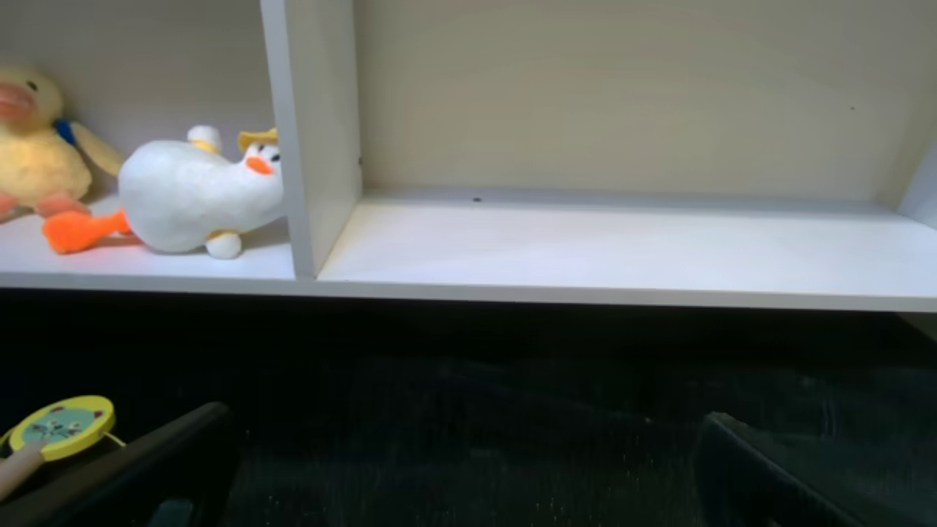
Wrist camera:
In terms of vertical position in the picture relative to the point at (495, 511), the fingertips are further up.
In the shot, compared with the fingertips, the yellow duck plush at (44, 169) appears higher.
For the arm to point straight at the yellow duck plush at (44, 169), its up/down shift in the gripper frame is 1.4 inches down.
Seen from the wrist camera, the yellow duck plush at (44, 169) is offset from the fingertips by 13.4 inches left.
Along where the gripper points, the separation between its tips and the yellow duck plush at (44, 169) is 11.5 inches.
